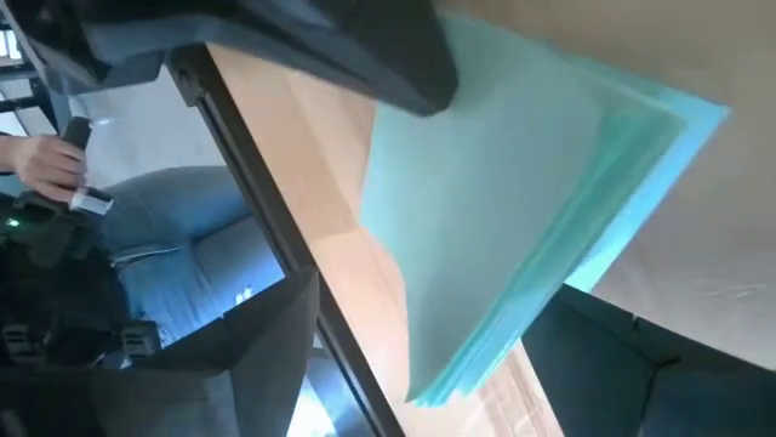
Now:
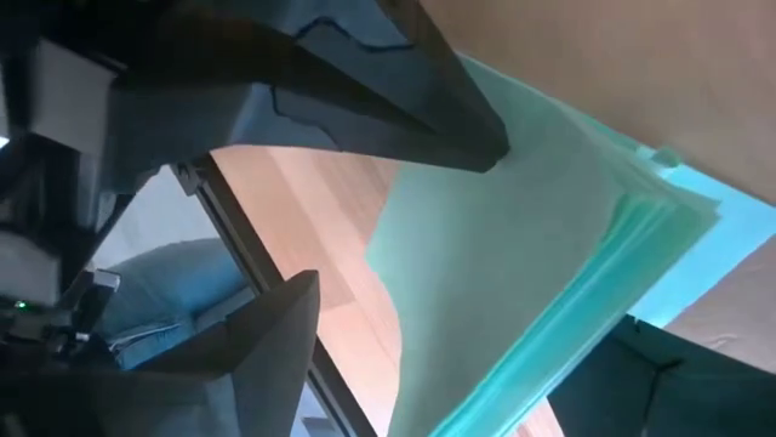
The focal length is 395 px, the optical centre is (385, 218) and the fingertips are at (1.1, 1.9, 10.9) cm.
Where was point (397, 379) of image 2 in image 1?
[400, 323]
